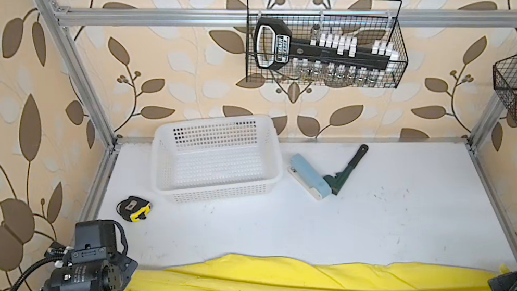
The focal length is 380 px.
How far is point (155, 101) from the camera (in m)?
1.146
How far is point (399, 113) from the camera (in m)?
1.188
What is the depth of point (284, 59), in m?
0.892
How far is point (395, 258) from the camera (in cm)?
96.1
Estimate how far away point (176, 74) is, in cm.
107.5
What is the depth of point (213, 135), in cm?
116.0
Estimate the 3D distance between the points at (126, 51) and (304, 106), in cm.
52.3
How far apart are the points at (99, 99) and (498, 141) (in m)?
1.217
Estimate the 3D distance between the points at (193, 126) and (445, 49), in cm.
72.6
